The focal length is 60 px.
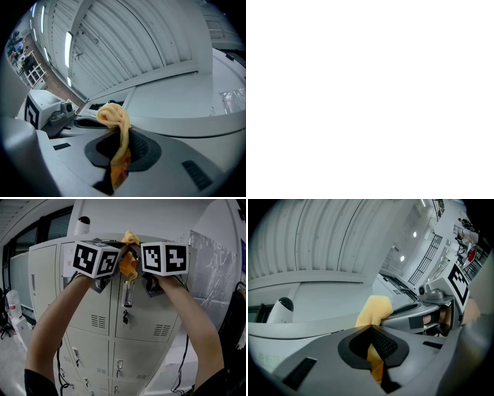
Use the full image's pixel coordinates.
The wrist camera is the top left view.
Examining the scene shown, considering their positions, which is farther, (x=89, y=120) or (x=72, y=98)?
(x=72, y=98)

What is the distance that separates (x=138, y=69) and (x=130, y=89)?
1.512 ft

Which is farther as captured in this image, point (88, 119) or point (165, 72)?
point (165, 72)

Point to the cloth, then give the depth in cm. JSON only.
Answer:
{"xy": [115, 119], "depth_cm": 9.9}

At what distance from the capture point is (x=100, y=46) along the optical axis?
3.062 feet

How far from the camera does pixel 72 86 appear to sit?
3737 millimetres

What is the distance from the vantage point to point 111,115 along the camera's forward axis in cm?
9.9

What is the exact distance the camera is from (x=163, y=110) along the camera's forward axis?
54.4 cm

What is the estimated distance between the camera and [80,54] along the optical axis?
911 mm

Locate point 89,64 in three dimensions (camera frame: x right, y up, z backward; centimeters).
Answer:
(-101.9, 104.7, -147.0)

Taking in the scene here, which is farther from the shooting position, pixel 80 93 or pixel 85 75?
pixel 80 93

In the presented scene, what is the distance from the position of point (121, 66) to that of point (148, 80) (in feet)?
2.198

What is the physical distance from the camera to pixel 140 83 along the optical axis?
1101 mm

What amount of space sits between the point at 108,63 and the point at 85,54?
0.806 metres

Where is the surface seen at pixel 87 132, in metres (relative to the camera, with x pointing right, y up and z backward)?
(-0.063, -0.059, -0.084)

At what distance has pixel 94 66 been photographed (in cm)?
148.5

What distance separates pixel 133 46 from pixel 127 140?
119.4 centimetres

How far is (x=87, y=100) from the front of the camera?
176.94 inches
